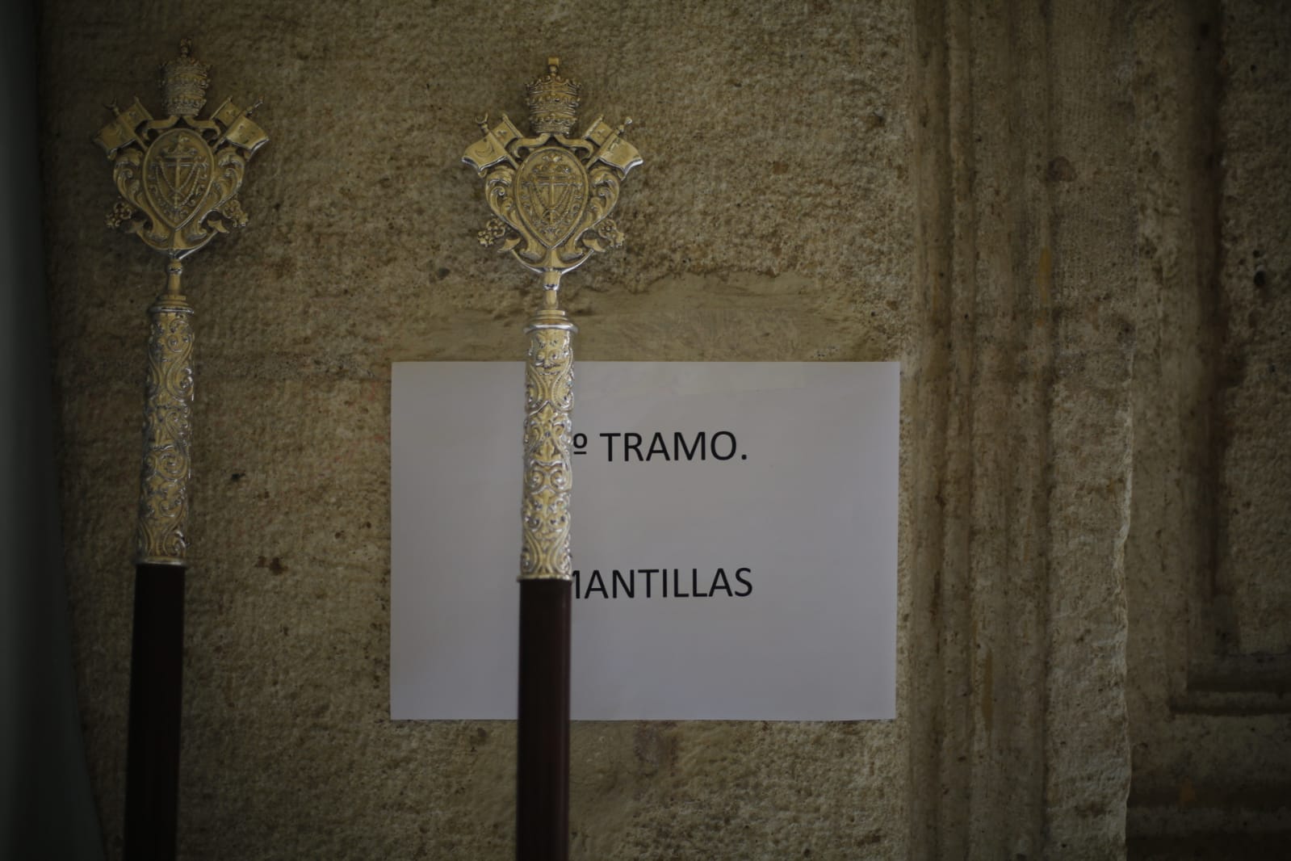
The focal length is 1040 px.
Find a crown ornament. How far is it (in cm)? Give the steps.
Pixel: (553, 181)
Edges: (547, 308), (555, 57)
Span in the image = √((555 − 547)² + (308 − 57)²) = 251 px
True span ≈ 13.9 cm
Depth = focal length × true span / span in the image = 1040 × 13.9 / 251 = 57.6 cm
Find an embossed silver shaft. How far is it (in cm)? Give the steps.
Pixel: (167, 430)
Edges: (161, 564), (174, 260)
Span in the image = √((174 − 161)² + (564 − 260)²) = 304 px
True span ≈ 16.6 cm
Depth = focal length × true span / span in the image = 1040 × 16.6 / 304 = 56.8 cm
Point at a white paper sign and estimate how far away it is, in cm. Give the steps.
Pixel: (657, 539)
Edges: (394, 539), (894, 539)
Span in the image = 894 − 394 = 500 px
True span ≈ 29.7 cm
Depth = focal length × true span / span in the image = 1040 × 29.7 / 500 = 61.8 cm
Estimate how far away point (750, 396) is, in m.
0.622
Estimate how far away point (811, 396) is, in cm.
62.4
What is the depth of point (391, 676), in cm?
61.6
